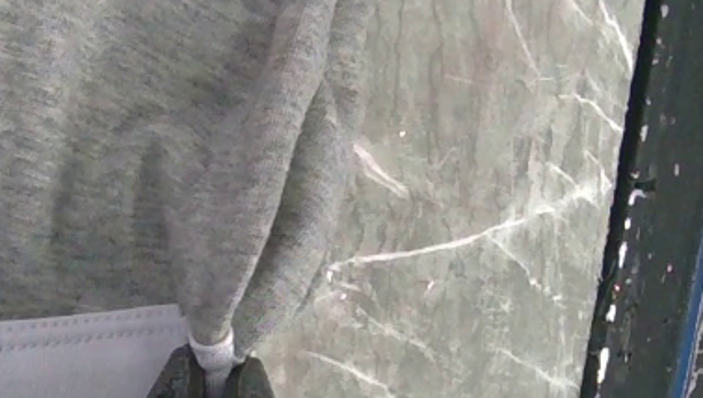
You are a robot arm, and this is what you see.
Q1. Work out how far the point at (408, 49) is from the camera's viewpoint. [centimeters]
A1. 21

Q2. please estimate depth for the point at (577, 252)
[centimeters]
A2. 28

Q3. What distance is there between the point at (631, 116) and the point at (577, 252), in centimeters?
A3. 5

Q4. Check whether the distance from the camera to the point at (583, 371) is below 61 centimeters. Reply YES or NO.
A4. YES.

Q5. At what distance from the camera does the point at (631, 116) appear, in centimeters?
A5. 29

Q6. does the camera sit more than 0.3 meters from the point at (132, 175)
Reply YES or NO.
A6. NO.

